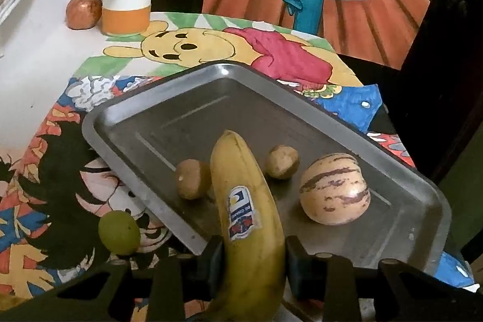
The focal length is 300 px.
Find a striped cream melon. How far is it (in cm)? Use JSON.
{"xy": [335, 189], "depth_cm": 18.9}
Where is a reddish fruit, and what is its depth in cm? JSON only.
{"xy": [84, 11], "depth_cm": 38.4}
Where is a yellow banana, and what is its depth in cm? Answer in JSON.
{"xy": [245, 209], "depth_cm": 13.7}
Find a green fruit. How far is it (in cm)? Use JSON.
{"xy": [119, 232], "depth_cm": 16.2}
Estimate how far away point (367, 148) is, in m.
0.282
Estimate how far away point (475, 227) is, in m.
0.655
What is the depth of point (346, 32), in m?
0.730
